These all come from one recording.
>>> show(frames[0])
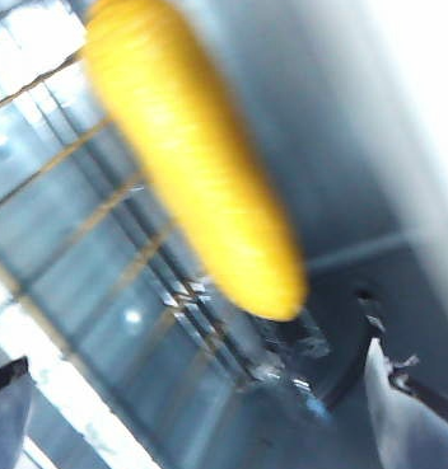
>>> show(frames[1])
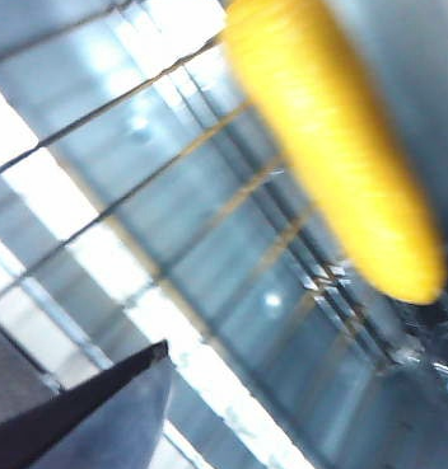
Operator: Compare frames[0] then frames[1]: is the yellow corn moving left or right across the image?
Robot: right
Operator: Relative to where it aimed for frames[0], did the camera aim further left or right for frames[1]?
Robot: left
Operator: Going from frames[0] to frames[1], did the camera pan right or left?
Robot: left
